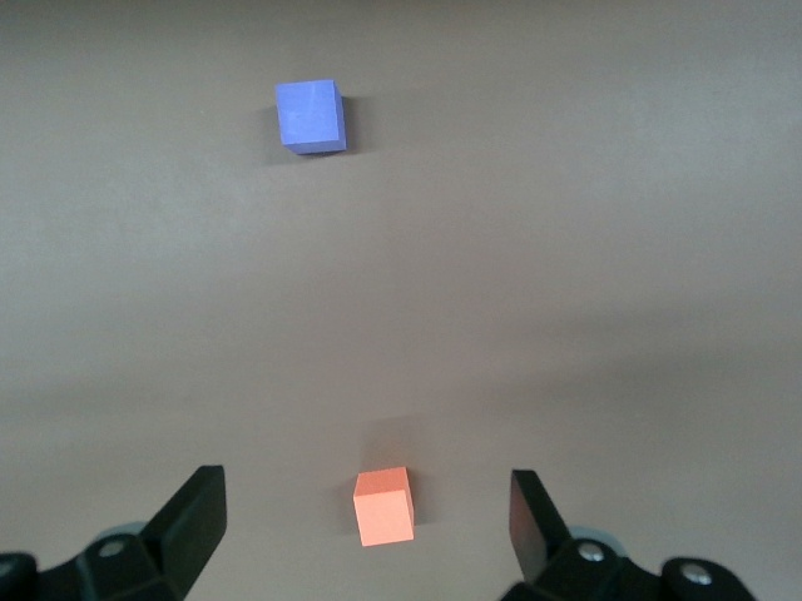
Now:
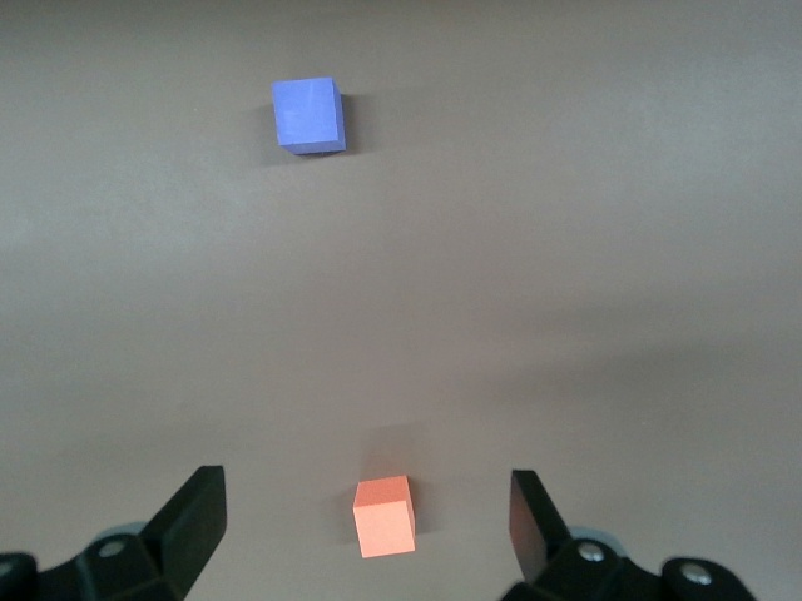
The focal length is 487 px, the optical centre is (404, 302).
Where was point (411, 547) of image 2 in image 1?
[410, 536]
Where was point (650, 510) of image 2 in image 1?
[645, 501]
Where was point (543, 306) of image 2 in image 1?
[538, 300]
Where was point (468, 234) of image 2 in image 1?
[464, 231]
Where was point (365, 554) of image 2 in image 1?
[365, 542]
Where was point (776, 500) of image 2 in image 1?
[767, 491]
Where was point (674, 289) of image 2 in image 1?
[665, 284]
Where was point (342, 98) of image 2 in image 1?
[343, 100]
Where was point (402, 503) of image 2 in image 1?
[402, 494]
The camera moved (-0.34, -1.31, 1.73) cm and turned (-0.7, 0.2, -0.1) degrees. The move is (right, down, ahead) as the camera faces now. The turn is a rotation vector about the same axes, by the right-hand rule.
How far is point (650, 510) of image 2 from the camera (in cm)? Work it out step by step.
Same point in image 1: (645, 501)
Lens distortion: small
Without the rotation = (645, 501) rotated by (0.7, -0.2, 0.1) degrees = (641, 494)
Disparity in y = 494 - 510 = -16 px
Pixels from centre = 494 - 302 = 192 px
Depth = (focal length × move down - pixels from centre × move ahead) / disparity = (487 × (-1.31) - 192 × 1.73) / (-16) = (-637.97 - 332.16) / (-16) = -970.13 / (-16) = 60.6 cm
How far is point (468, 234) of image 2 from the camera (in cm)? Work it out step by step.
Same point in image 1: (464, 231)
Lens distortion: small
Without the rotation = (464, 231) rotated by (0.7, -0.2, 0.1) degrees = (463, 225)
Disparity in y = 225 - 234 = -9 px, too small to triangulate
Depth ≈ 54.5 cm
